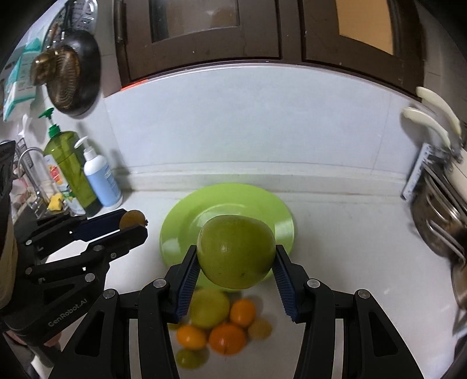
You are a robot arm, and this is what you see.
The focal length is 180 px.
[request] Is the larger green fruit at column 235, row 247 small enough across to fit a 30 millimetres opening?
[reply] no
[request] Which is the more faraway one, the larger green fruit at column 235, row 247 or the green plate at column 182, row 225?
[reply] The green plate is further away.
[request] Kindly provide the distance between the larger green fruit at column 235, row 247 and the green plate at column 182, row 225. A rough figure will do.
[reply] 23 centimetres or so.
